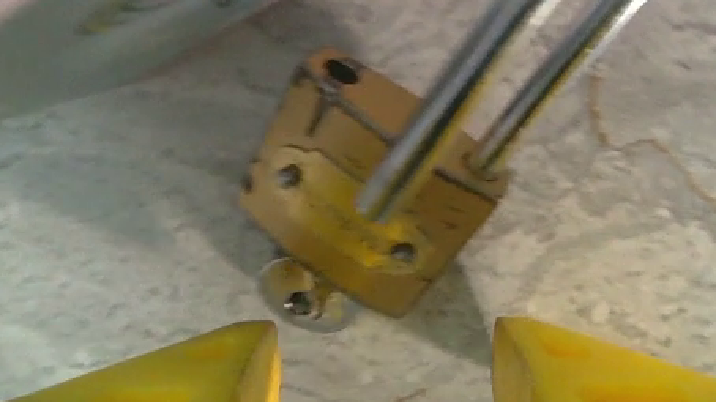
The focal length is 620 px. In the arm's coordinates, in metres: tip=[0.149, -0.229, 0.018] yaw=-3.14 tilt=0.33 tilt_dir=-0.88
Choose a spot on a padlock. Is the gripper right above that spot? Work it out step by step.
Padlock: pixel (369, 196)
Going straight down, the gripper lands at: (389, 334)
Offset right in the image ≈ 0.000 m
Offset up in the image ≈ 0.027 m
Image right, in the arm's axes = (cos(yaw), sin(yaw)) = (cos(-3.14), sin(-3.14)) = (-1.000, -0.002)
Image up, in the arm's axes = (-sin(yaw), cos(yaw)) = (0.002, -1.000)
Move = offset right * image right + offset up * image up = 0.000 * (-1.000, -0.002) + 0.027 * (0.002, -1.000) = (0.000, -0.027) m
New position = tip + move = (0.149, -0.229) + (0.000, -0.027) = (0.149, -0.256) m
Distance to move = sqrt(0.000^2 + (-0.027)^2) = 0.027 m
Lined up (within 0.02 m)? 0.027 >= 0.02, so no
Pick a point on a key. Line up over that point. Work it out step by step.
Key: pixel (300, 295)
Going straight down, the gripper lands at: (389, 334)
Offset right in the image ≈ -0.013 m
Offset up in the image ≈ 0.007 m
Image right, in the arm's axes = (cos(yaw), sin(yaw)) = (cos(-3.14), sin(-3.14)) = (-1.000, -0.002)
Image up, in the arm's axes = (-sin(yaw), cos(yaw)) = (0.002, -1.000)
Move = offset right * image right + offset up * image up = -0.013 * (-1.000, -0.002) + 0.007 * (0.002, -1.000) = (0.013, -0.007) m
New position = tip + move = (0.149, -0.229) + (0.013, -0.007) = (0.162, -0.236) m
Distance to move = sqrt(0.013^2 + (-0.007)^2) = 0.015 m
Lined up to begin with (within 0.02 m)? 0.015 < 0.02, so yes
